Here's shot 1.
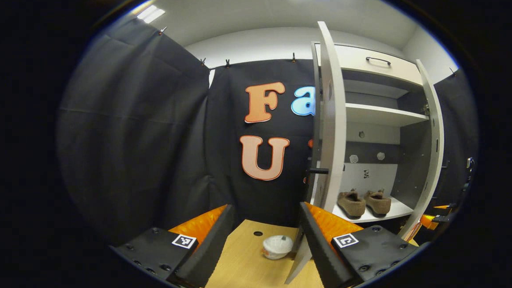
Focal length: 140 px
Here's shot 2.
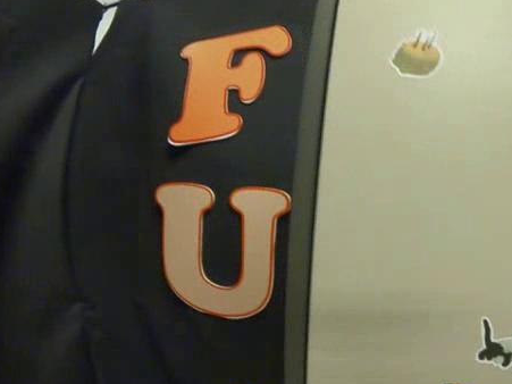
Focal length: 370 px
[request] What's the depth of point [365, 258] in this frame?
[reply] 26.3 cm
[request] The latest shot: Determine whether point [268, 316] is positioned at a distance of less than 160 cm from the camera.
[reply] Yep
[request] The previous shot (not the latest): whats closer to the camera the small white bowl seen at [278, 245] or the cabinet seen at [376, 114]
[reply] The cabinet
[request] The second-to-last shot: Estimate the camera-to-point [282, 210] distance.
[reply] 85.6 cm
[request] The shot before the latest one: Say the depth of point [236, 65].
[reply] 95.4 cm
